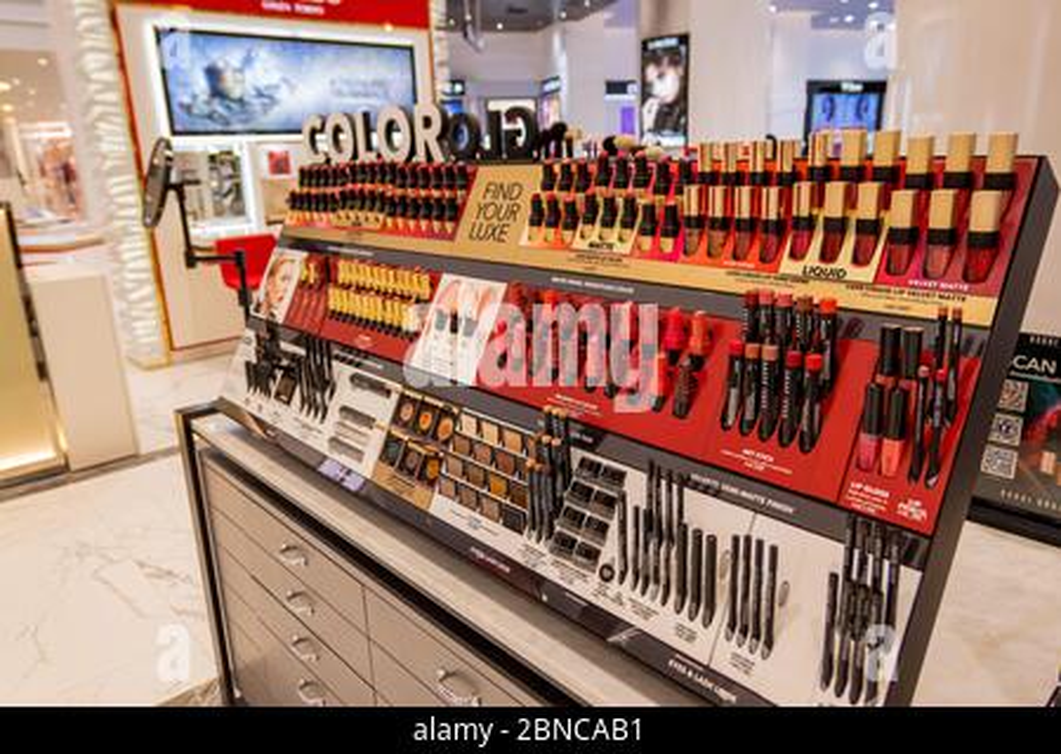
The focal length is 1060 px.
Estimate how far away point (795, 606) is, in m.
1.27
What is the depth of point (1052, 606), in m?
1.54
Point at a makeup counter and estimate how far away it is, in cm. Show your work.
Pixel: (630, 408)
Opposite edges: (192, 472), (1012, 345)
Span in the image = √((1012 − 192)² + (472 − 345)²) = 830 px
Real span ≈ 115.0 cm
Depth = focal length × real span / span in the image = 1060 × 115.0 / 830 = 146.9 cm
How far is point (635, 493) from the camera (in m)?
1.46
